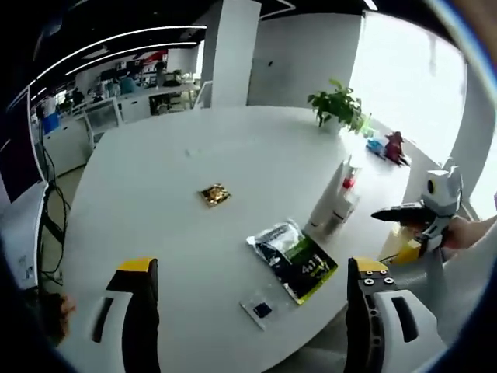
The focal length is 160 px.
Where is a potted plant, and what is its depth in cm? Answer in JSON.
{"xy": [335, 109], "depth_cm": 81.4}
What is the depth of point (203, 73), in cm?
240.0
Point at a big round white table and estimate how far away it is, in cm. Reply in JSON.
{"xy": [155, 202], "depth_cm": 34.8}
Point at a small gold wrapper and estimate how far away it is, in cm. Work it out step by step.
Pixel: (213, 193)
Opposite edges: (204, 200), (225, 188)
Size in the image = sqrt((225 - 204)^2 + (200 - 188)^2) = 24 px
True size: about 6.1 cm
Depth = focal length * true size / size in the image = 160 * 6.1 / 24 = 40.7 cm
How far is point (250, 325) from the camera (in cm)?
18.2
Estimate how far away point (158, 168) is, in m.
0.449
